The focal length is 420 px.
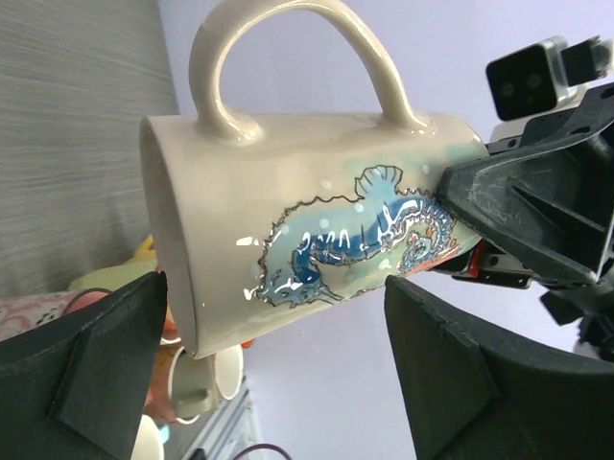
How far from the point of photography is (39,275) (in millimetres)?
381

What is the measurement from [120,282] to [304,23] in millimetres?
508

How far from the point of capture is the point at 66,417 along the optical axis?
3.06 inches

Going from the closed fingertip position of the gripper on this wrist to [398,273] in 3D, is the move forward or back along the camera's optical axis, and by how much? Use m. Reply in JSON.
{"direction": "forward", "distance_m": 0.020}

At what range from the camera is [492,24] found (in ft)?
2.055

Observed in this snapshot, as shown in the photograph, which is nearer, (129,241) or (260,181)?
(260,181)

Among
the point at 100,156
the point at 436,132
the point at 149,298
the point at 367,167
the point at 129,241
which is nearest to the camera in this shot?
the point at 149,298

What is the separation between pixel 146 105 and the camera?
0.609m

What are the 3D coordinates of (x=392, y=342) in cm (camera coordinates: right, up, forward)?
(2.9, -3.8, 14.2)

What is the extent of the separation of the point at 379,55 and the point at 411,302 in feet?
0.278

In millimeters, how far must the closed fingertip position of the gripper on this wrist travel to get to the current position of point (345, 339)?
644

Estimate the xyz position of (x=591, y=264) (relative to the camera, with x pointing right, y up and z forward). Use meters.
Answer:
(0.119, -0.014, 0.180)

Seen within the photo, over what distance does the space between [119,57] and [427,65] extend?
45.5cm

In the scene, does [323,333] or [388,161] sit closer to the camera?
[388,161]

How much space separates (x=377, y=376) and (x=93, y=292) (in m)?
0.596

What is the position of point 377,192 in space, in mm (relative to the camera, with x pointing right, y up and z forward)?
(25, 14, 151)

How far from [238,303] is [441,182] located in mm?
92

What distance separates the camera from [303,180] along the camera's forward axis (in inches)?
5.39

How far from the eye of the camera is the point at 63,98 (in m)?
0.442

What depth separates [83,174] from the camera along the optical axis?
459 millimetres

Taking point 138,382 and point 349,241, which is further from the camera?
point 349,241

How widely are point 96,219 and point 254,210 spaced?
411mm

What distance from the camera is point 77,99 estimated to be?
464 mm

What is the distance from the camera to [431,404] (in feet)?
0.347

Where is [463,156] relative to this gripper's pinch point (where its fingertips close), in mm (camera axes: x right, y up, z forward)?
(78, 50, 29)

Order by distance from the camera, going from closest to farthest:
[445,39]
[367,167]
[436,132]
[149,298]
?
1. [149,298]
2. [367,167]
3. [436,132]
4. [445,39]

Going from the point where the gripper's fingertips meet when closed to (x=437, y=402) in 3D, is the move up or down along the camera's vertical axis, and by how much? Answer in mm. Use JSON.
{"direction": "down", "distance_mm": 23}
